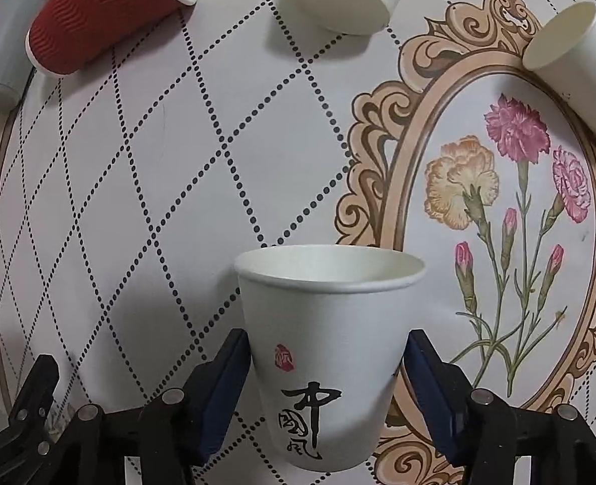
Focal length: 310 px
Q: How much greater is the camera distance to pixel (250, 7) than to pixel (286, 299)?
(A) 130 mm
(B) 20 mm
(C) 37 mm
(D) 70 mm
A: D
Q: Could you figure out which of pixel (535, 423) and pixel (496, 163) is farther away?
(A) pixel (535, 423)
(B) pixel (496, 163)
A: B
Q: How far away does pixel (394, 241) sit from the point where this was shot?
(A) 269 mm
(B) 85 mm
(C) 151 mm
A: C
Q: Depth reading at pixel (404, 479)?
(A) 150 mm
(B) 285 mm
A: A
Q: Estimate the camera's range to pixel (516, 67).
(A) 31 mm
(B) 52 mm
(C) 142 mm
(D) 86 mm
A: C
Q: How long would a straight line from pixel (535, 423) to pixel (286, 299) be?
(A) 81 mm
(B) 43 mm
A: A
Q: Based on this photo, what's the distance between pixel (516, 67) and pixel (250, 7)?
(A) 347 mm
(B) 179 mm
(C) 93 mm
A: B
